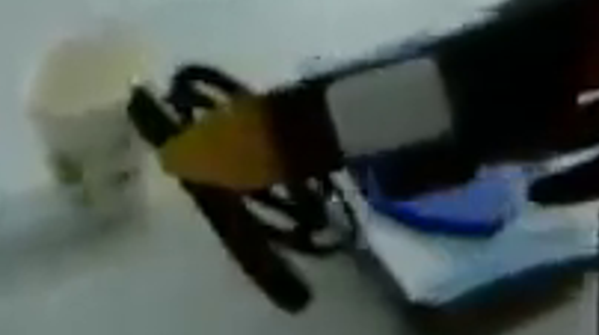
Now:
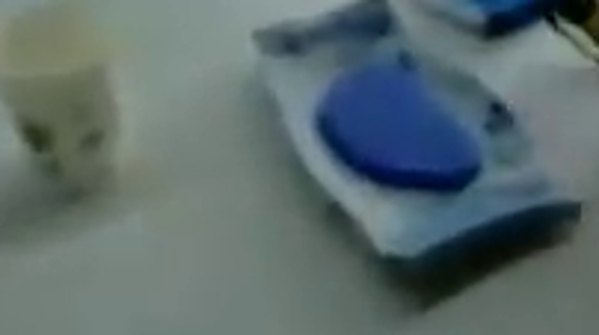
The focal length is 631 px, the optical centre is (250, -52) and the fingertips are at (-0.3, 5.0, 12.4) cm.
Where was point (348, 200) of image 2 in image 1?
[378, 244]
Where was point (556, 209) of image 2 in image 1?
[588, 259]
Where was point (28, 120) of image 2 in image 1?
[60, 152]
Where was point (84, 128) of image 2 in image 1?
[118, 164]
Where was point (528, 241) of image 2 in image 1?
[561, 291]
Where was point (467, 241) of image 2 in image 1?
[498, 289]
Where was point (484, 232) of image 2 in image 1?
[517, 281]
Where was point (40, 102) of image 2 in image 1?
[73, 135]
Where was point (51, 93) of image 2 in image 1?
[86, 126]
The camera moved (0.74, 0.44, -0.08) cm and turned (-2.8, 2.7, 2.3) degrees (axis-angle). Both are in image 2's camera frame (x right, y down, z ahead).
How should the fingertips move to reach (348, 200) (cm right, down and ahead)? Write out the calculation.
In image 1: (378, 244)
Lens distortion: too large to triangulate
Depth by eye ≈ 27.0 cm
Right of the camera ≈ 4.5 cm
Down from the camera ≈ 11.5 cm
From the fingertips = (right, down, depth) - fingertips = (4.5, 11.5, 27.0) - (-0.3, 5.0, 12.4) = (4.8, 6.5, 14.6) cm
Between the fingers? no
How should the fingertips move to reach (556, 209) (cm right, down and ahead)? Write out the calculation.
In image 1: (588, 259)
Lens distortion: too large to triangulate
Depth by eye ≈ 24.7 cm
Right of the camera ≈ 14.0 cm
Down from the camera ≈ 12.0 cm
From the fingertips = (right, down, depth) - fingertips = (14.0, 12.0, 24.7) - (-0.3, 5.0, 12.4) = (14.3, 7.0, 12.3) cm
Between the fingers? no
